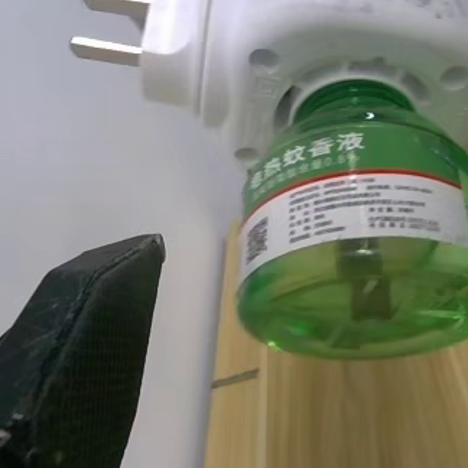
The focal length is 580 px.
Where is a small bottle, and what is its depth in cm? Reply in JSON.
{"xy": [369, 260], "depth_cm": 8.1}
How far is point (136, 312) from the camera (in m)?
0.086
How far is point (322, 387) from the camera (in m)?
0.405
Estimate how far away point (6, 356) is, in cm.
6.4
